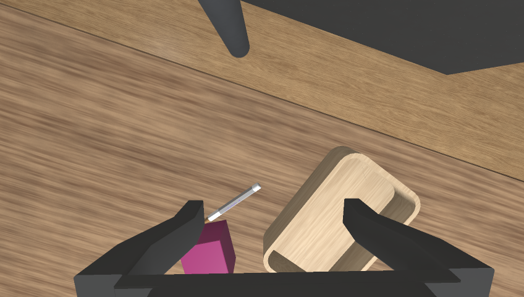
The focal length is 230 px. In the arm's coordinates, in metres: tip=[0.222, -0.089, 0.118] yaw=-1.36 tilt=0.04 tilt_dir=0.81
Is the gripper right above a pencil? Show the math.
Pencil: at (233, 202)
Spot straight below the gripper: (268, 156)
Gap right in the image ≈ -0.048 m
Gap up in the image ≈ -0.060 m
Image right, in the arm's axes = (cos(yaw), sin(yaw)) = (cos(-1.36), sin(-1.36)) = (0.209, -0.978)
Image up, in the arm's axes = (-sin(yaw), cos(yaw)) = (0.978, 0.209)
Move = gap right × image right + gap up × image up = -0.048 × (0.209, -0.978) + (-0.060) × (0.978, 0.209) = (-0.069, 0.034) m
New position = tip + move = (0.222, -0.089) + (-0.069, 0.034) = (0.153, -0.055) m
Length of the move = √((-0.069)² + 0.034²) = 0.077 m
Lined up (within 0.02 m)? 0.077 ≥ 0.02, so no
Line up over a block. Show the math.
Block: at (211, 251)
Spot straight below the gripper: (268, 156)
Gap right in the image ≈ -0.069 m
Gap up in the image ≈ -0.105 m
Image right, in the arm's axes = (cos(yaw), sin(yaw)) = (cos(-1.36), sin(-1.36)) = (0.209, -0.978)
Image up, in the arm's axes = (-sin(yaw), cos(yaw)) = (0.978, 0.209)
Move = gap right × image right + gap up × image up = -0.069 × (0.209, -0.978) + (-0.105) × (0.978, 0.209) = (-0.117, 0.046) m
New position = tip + move = (0.222, -0.089) + (-0.117, 0.046) = (0.105, -0.043) m
Length of the move = √((-0.117)² + 0.046²) = 0.126 m
Lined up before moving (within 0.02 m)? 0.126 ≥ 0.02, so no
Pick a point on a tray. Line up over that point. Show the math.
Tray: at (324, 217)
Spot straight below the gripper: (268, 156)
Gap right in the image ≈ 0.078 m
Gap up in the image ≈ -0.086 m
Image right, in the arm's axes = (cos(yaw), sin(yaw)) = (cos(-1.36), sin(-1.36)) = (0.209, -0.978)
Image up, in the arm's axes = (-sin(yaw), cos(yaw)) = (0.978, 0.209)
Move = gap right × image right + gap up × image up = 0.078 × (0.209, -0.978) + (-0.086) × (0.978, 0.209) = (-0.068, -0.094) m
New position = tip + move = (0.222, -0.089) + (-0.068, -0.094) = (0.154, -0.183) m
Length of the move = √((-0.068)² + (-0.094)²) = 0.116 m
Lined up before moving (within 0.02 m)? 0.116 ≥ 0.02, so no
